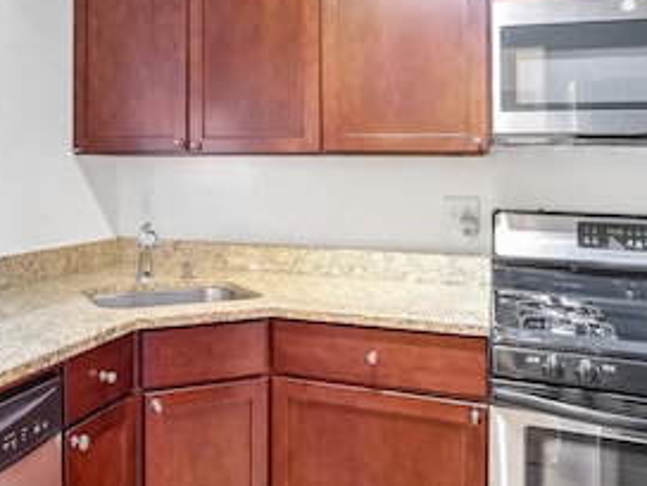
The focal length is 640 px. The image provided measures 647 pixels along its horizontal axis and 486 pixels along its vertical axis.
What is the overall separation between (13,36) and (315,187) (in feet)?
3.79

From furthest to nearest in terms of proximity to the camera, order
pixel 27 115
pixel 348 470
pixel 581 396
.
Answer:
pixel 27 115 → pixel 348 470 → pixel 581 396

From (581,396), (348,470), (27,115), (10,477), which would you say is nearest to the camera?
(10,477)

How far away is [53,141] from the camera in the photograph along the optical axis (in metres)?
2.27

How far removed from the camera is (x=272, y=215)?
2.44m

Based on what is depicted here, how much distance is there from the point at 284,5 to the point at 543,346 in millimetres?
1306

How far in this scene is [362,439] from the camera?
5.81ft

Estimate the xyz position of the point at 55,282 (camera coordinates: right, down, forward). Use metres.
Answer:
(-0.94, 0.14, 2.19)

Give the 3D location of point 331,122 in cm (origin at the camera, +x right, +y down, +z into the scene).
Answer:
(2, -39, 203)

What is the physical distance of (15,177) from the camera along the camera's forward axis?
2098 millimetres

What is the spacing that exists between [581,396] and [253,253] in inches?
50.8

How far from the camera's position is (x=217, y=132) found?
7.07ft

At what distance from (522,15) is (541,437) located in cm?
110

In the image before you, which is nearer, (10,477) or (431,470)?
(10,477)

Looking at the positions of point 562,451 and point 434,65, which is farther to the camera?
point 434,65

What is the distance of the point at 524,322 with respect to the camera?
66.8 inches

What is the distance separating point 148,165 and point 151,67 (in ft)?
1.59

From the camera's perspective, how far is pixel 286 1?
6.74ft

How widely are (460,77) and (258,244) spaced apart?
0.98m

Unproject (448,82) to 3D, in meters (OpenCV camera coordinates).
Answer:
(0.37, -0.48, 1.92)

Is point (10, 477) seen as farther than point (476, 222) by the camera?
No

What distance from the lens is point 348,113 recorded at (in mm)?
2019

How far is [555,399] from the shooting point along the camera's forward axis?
1547 millimetres
